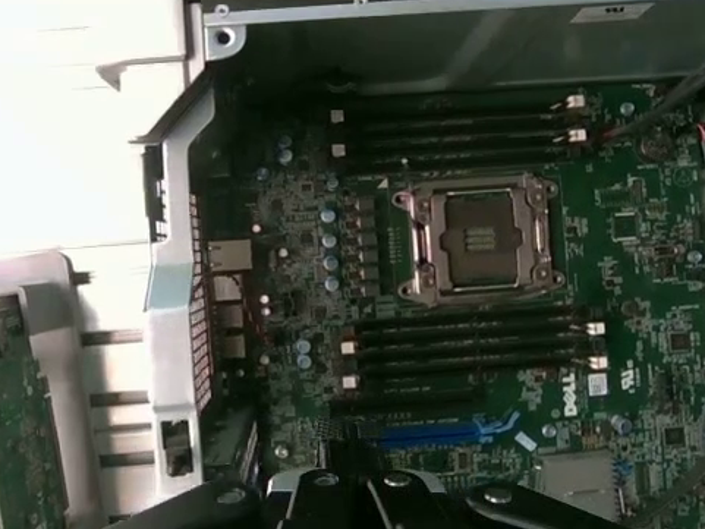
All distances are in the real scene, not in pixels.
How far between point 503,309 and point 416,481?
0.264m

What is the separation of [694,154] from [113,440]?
410mm

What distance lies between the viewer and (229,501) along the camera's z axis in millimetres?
96

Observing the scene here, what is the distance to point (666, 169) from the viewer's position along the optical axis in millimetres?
369

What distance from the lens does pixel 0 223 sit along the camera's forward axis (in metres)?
0.355

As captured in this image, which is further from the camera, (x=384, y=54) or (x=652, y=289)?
(x=652, y=289)

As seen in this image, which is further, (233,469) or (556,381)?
(556,381)

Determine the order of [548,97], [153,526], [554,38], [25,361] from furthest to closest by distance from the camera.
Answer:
[548,97] → [25,361] → [554,38] → [153,526]

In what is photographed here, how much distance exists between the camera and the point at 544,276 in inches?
14.13

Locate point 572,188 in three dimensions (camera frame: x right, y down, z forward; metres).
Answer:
(0.136, -0.047, 0.364)

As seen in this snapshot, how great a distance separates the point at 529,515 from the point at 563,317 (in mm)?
285

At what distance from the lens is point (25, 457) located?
30.7 cm

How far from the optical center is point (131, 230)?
0.361 metres

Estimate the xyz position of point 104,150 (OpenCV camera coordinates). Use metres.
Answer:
(-0.159, -0.073, 0.358)

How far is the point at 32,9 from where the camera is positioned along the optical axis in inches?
13.84

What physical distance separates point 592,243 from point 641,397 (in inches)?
3.95

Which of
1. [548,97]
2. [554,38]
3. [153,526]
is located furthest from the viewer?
[548,97]

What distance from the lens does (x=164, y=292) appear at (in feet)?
0.672

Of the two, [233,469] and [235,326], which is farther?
[235,326]

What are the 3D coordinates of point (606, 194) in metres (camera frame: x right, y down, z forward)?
(0.157, -0.044, 0.366)

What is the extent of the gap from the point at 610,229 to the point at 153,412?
29.3 centimetres

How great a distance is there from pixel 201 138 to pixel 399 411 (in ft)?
0.693

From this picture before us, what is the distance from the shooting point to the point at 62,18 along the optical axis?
35.3cm
